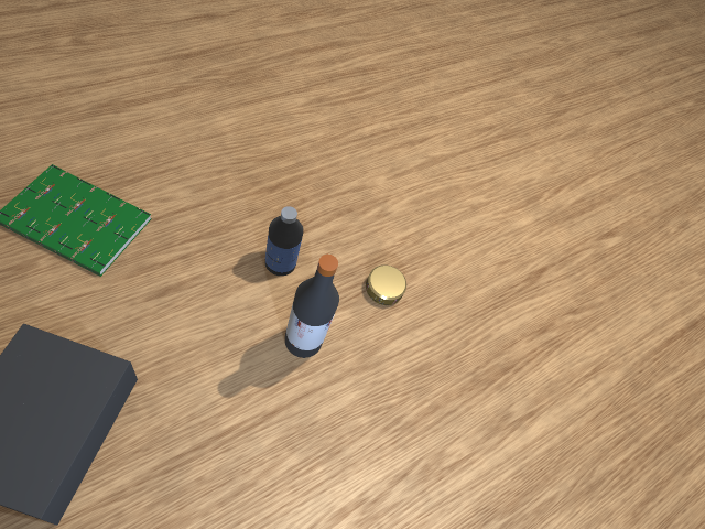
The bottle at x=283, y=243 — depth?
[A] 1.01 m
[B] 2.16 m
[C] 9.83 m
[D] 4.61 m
[A] 1.01 m
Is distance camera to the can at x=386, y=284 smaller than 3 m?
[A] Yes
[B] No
[A] Yes
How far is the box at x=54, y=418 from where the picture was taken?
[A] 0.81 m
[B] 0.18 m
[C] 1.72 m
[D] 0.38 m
[A] 0.81 m
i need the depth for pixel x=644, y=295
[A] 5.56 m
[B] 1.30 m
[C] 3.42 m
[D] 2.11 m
[B] 1.30 m
